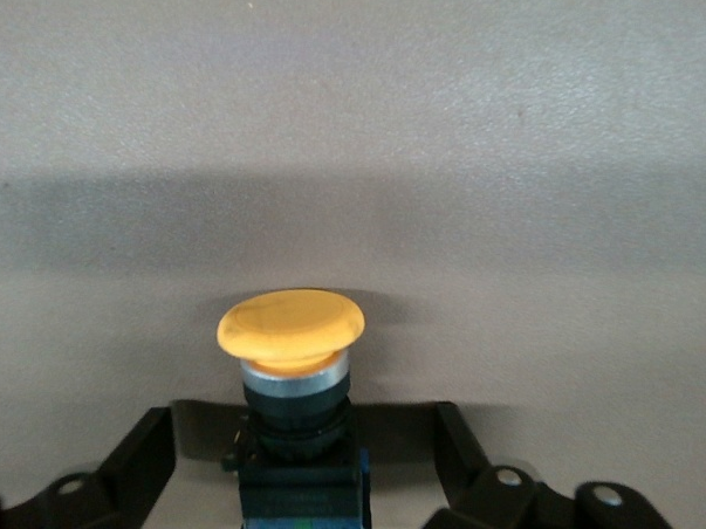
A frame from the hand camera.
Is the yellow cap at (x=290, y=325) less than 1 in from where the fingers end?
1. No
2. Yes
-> 1
